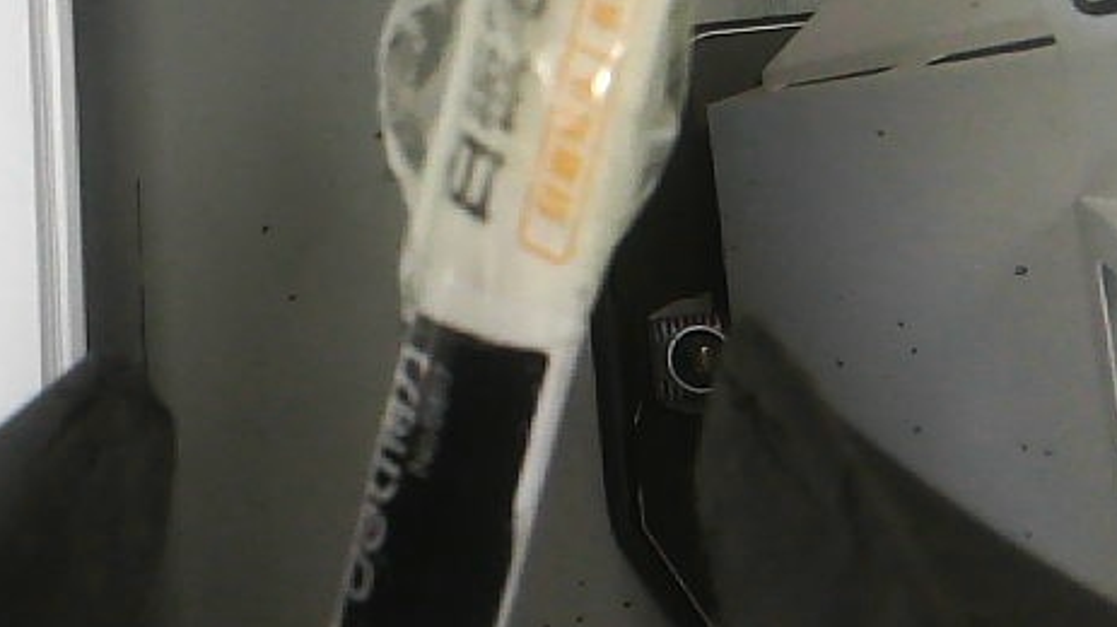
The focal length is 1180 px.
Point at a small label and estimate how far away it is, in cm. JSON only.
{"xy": [437, 517], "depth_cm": 9.8}
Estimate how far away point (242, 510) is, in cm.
105.4
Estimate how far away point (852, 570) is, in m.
0.087
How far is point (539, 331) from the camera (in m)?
0.099
